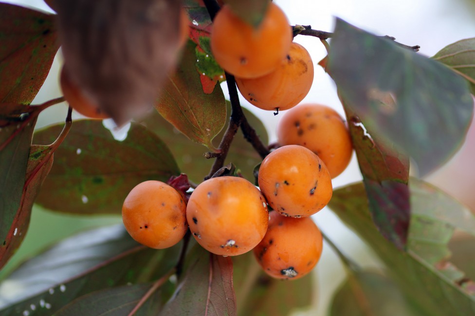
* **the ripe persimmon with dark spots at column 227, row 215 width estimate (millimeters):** 24
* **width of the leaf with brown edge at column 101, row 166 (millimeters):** 37
